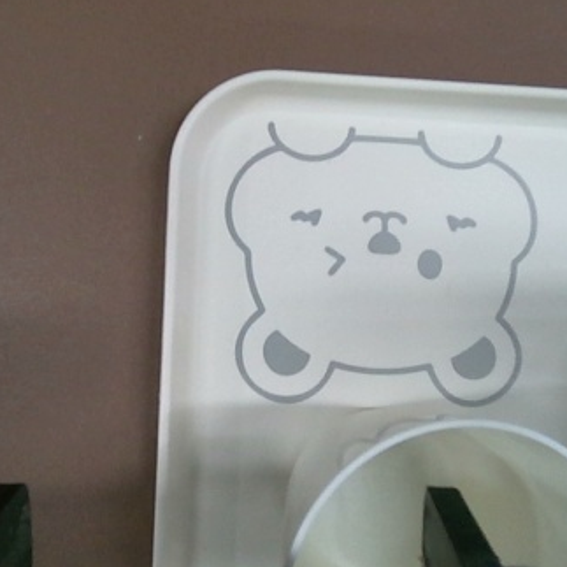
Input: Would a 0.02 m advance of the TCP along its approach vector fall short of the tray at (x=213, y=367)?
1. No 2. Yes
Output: 2
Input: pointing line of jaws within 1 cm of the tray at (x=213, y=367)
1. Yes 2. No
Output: 2
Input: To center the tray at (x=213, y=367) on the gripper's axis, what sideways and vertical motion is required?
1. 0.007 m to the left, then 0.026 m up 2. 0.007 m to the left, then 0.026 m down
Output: 1
